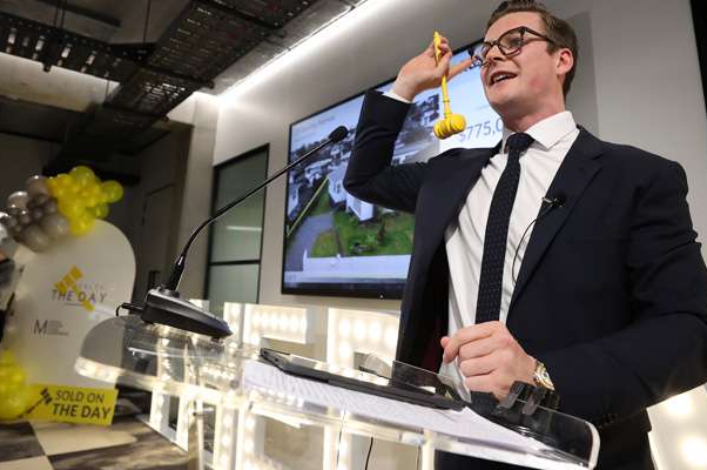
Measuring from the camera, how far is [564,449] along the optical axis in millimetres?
448

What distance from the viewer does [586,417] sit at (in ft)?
2.04

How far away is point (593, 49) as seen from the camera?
2.25 metres

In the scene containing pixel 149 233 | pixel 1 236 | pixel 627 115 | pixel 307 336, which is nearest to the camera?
pixel 627 115

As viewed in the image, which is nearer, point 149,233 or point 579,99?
point 579,99

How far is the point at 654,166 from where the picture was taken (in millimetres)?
851

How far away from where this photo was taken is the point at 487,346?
0.61 meters

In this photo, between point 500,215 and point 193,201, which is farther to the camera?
point 193,201

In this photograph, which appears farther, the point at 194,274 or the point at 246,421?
the point at 194,274

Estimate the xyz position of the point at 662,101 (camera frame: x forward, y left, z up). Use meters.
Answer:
(2.00, -1.32, 0.57)

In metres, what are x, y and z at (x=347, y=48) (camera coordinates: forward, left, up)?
(3.75, 0.06, 1.50)

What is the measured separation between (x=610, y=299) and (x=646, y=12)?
6.33 ft

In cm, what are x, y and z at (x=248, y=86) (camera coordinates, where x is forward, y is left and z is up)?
(512, 118, 165)

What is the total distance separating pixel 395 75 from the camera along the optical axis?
3.26m

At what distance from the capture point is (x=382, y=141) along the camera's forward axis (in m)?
1.22

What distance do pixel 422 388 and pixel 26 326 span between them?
4.67 metres

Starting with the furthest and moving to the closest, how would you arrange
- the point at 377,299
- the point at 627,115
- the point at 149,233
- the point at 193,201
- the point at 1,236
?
the point at 149,233
the point at 193,201
the point at 1,236
the point at 377,299
the point at 627,115

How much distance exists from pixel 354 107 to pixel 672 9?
6.50 ft

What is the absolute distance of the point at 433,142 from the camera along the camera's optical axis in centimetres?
278

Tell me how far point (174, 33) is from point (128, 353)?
3440 mm

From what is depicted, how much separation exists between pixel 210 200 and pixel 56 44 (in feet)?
7.31

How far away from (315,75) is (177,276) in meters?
3.33

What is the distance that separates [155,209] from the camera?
7216 mm
